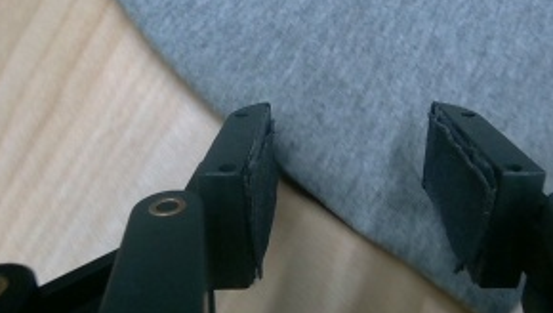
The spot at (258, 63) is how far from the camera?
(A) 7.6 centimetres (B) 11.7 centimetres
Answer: B
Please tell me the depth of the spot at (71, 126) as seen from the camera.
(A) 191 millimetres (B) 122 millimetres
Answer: B
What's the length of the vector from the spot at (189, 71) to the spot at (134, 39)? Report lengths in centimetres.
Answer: 2.2 centimetres
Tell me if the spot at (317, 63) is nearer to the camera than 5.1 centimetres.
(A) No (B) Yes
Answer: A
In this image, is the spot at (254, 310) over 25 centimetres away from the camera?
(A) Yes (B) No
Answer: B
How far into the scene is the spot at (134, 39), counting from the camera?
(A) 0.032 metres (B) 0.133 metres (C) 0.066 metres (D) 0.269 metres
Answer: B
